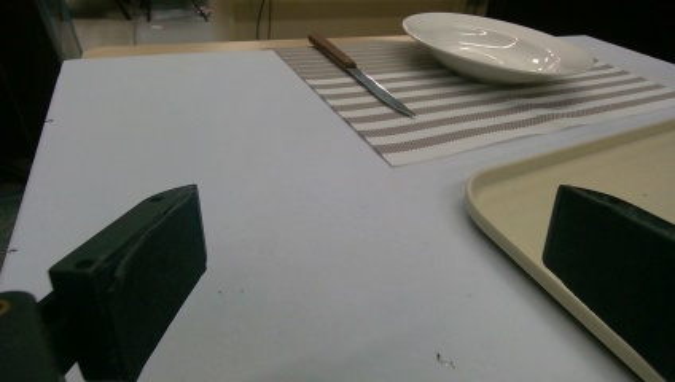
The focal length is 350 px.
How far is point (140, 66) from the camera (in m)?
0.324
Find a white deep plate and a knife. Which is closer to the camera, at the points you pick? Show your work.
White deep plate: at (497, 46), depth ≈ 45.6 cm
Knife: at (358, 74), depth ≈ 35.2 cm
Comparison: 35.2 < 45.6
Answer: knife
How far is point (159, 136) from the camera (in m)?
0.239
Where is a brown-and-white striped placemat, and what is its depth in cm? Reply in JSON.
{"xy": [494, 109], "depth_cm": 33.2}
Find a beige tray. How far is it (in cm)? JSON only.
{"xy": [510, 207], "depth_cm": 21.2}
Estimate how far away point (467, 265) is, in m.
0.177
